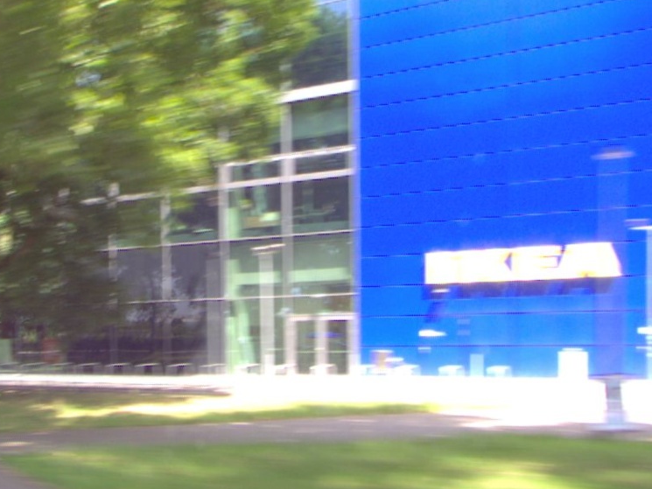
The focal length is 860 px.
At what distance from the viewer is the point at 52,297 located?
2501 cm

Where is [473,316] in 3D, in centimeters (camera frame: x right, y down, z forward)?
(484, 238, 3059)

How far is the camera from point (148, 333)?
35149 mm

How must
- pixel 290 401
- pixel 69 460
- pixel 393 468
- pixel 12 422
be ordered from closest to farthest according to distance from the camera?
pixel 393 468 → pixel 69 460 → pixel 12 422 → pixel 290 401

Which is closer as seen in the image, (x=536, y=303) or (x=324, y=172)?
(x=536, y=303)

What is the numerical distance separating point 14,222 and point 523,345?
17.0 meters

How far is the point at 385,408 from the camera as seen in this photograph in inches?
807

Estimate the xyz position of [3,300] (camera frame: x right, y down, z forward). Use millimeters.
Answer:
(-9266, 1449, 23729)

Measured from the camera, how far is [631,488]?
873 cm

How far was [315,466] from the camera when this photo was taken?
1051 centimetres

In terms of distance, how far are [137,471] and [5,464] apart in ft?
8.13

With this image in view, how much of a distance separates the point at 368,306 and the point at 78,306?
1124 cm

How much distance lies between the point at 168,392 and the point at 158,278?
8.76 metres

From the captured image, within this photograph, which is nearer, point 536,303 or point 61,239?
point 61,239

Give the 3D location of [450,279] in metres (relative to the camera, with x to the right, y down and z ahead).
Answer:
(4.07, 1.19, 30.86)

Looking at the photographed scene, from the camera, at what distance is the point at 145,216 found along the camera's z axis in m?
15.9

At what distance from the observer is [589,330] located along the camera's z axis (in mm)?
29345

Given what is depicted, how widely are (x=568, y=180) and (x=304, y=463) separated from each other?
21.4 m

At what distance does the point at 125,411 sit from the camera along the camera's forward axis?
20.4 metres

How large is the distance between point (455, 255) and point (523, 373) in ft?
14.3

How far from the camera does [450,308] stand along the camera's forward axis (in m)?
30.9

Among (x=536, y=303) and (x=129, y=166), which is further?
(x=536, y=303)

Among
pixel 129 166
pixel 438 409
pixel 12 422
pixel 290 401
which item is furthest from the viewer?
pixel 290 401
